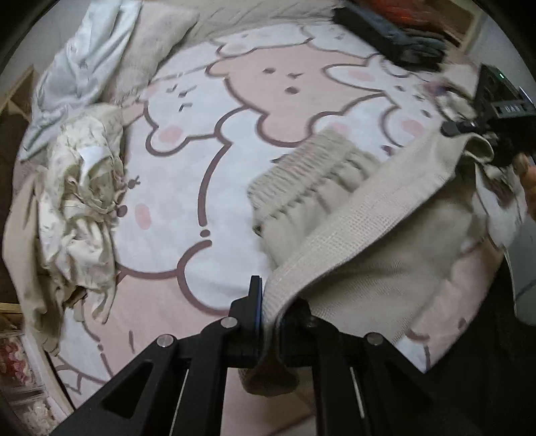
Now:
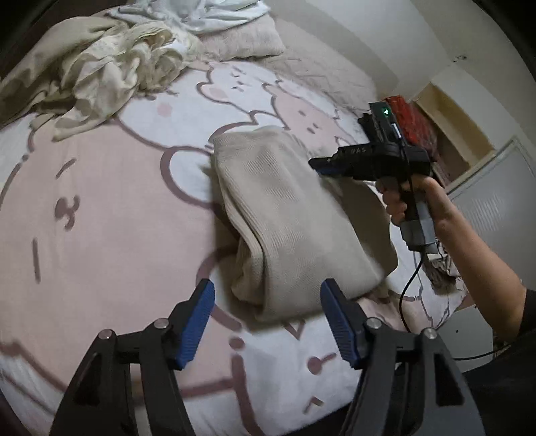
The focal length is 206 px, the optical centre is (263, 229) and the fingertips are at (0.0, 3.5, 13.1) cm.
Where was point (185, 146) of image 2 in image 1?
[186, 252]
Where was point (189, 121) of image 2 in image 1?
[172, 211]
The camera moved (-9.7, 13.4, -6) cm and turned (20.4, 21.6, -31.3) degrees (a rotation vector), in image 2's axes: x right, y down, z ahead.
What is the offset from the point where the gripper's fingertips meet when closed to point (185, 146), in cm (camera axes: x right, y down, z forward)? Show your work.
Match in image 1: (186, 252)
Lens distortion: large, but it mostly cancels out here
Corrected for the turn = (186, 252) rotated by (-20.4, -21.6, 31.3) degrees = (44, 259)
Disparity in x = 44 − 185 = -141 px
Pixels from centre = 44 − 263 = -219 px
Depth = (focal length × move right − pixels from centre × move ahead) ÷ disparity = (206 × (-9.7) − (-219) × (-6)) ÷ (-141) = (-1998.2 − 1314) ÷ (-141) = -3312.2 ÷ (-141) = 23.5 cm
Right of the camera ≈ -10.0 cm
Down from the camera ≈ -10.6 cm
From the fingertips = (right, down, depth) − fingertips = (-10.0, -10.6, 23.5) − (0.0, 3.5, 13.1) = (-10.0, -14.1, 10.4) cm
Between the fingers? no
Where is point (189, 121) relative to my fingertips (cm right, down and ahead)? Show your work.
Match in image 1: (172, 211)
Lens distortion: large, but it mostly cancels out here
Corrected for the turn = (172, 211) rotated by (-20.4, -21.6, 31.3) degrees = (70, 205)
Disparity in x = 70 − 189 = -119 px
Pixels from centre = 70 − 263 = -193 px
Depth = (focal length × move right − pixels from centre × move ahead) ÷ disparity = (206 × (-9.7) − (-193) × (-6)) ÷ (-119) = (-1998.2 − 1158) ÷ (-119) = -3156.2 ÷ (-119) = 26.5 cm
Right of the camera ≈ -11.2 cm
Down from the camera ≈ -16.1 cm
From the fingertips = (right, down, depth) − fingertips = (-11.2, -16.1, 26.5) − (0.0, 3.5, 13.1) = (-11.2, -19.6, 13.4) cm
Between the fingers? no
